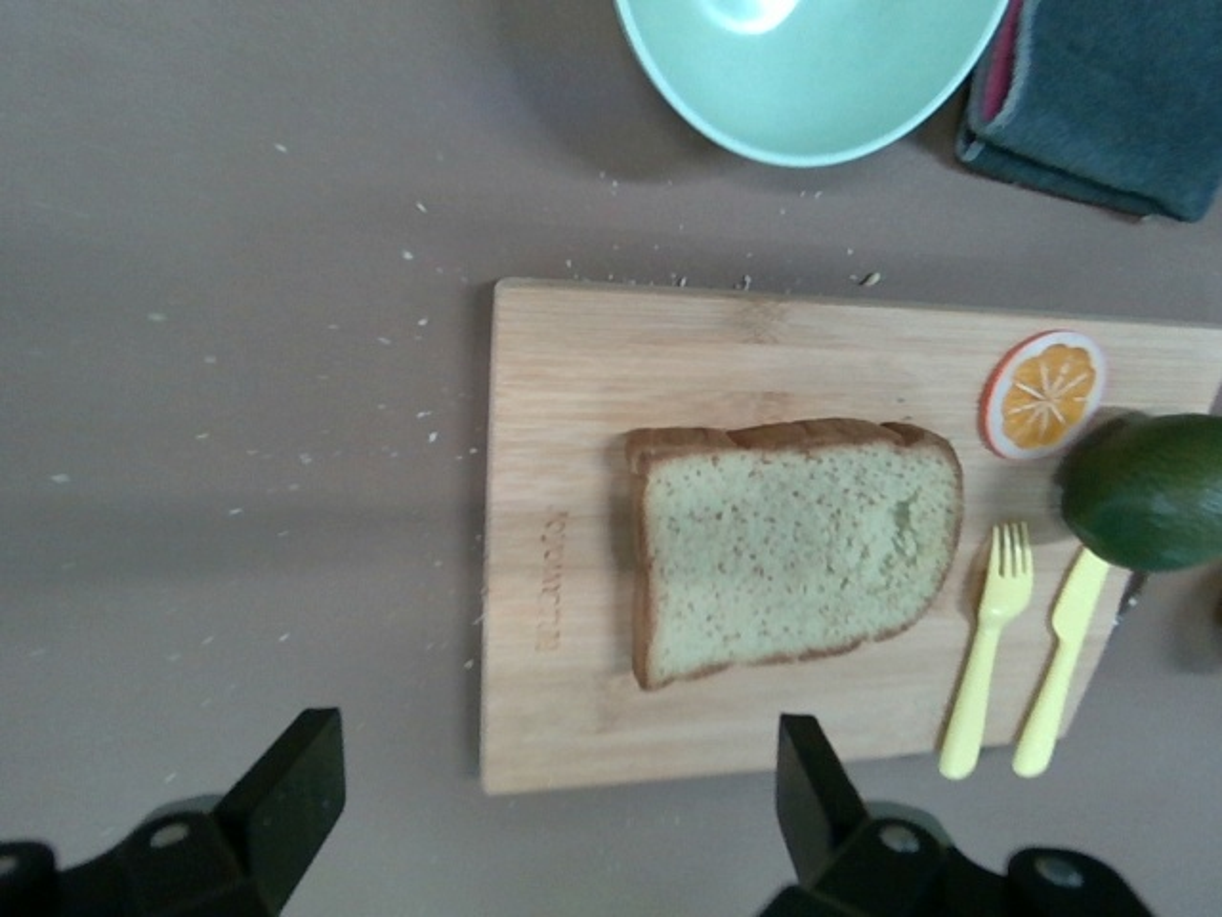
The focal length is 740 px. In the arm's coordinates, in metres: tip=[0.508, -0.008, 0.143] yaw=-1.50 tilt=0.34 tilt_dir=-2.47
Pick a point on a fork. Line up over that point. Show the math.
Fork: pixel (1007, 583)
Spot straight below the gripper: (514, 488)
Gap right in the image: about 0.224 m
Gap up in the image: about -0.069 m
Image right, in the arm's axes = (cos(yaw), sin(yaw)) = (cos(-1.50), sin(-1.50)) = (0.071, -0.997)
Image up, in the arm's axes = (-sin(yaw), cos(yaw)) = (0.997, 0.071)
Move = gap right * image right + gap up * image up = 0.224 * (0.071, -0.997) + (-0.069) * (0.997, 0.071) = (-0.053, -0.228) m
New position = tip + move = (0.508, -0.008) + (-0.053, -0.228) = (0.455, -0.236) m
Length of the move = sqrt((-0.053)^2 + (-0.228)^2) = 0.234 m
Lined up before moving (within 0.02 m)? 0.234 >= 0.02, so no
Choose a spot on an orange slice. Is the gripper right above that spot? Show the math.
Orange slice: pixel (1045, 386)
Spot straight below the gripper: (514, 488)
Gap right in the image: about 0.224 m
Gap up in the image: about 0.026 m
Image right, in the arm's axes = (cos(yaw), sin(yaw)) = (cos(-1.50), sin(-1.50)) = (0.071, -0.997)
Image up, in the arm's axes = (-sin(yaw), cos(yaw)) = (0.997, 0.071)
Move = gap right * image right + gap up * image up = 0.224 * (0.071, -0.997) + 0.026 * (0.997, 0.071) = (0.042, -0.221) m
New position = tip + move = (0.508, -0.008) + (0.042, -0.221) = (0.550, -0.229) m
Length of the move = sqrt(0.042^2 + (-0.221)^2) = 0.225 m
Lined up (within 0.02 m)? 0.225 >= 0.02, so no
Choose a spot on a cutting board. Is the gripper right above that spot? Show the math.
Cutting board: pixel (592, 362)
Spot straight below the gripper: (514, 488)
Gap right in the image: about 0.031 m
Gap up in the image: about 0.048 m
Image right, in the arm's axes = (cos(yaw), sin(yaw)) = (cos(-1.50), sin(-1.50)) = (0.071, -0.997)
Image up, in the arm's axes = (-sin(yaw), cos(yaw)) = (0.997, 0.071)
Move = gap right * image right + gap up * image up = 0.031 * (0.071, -0.997) + 0.048 * (0.997, 0.071) = (0.050, -0.027) m
New position = tip + move = (0.508, -0.008) + (0.050, -0.027) = (0.558, -0.035) m
Length of the move = sqrt(0.050^2 + (-0.027)^2) = 0.057 m
Lined up (within 0.02 m)? 0.057 >= 0.02, so no
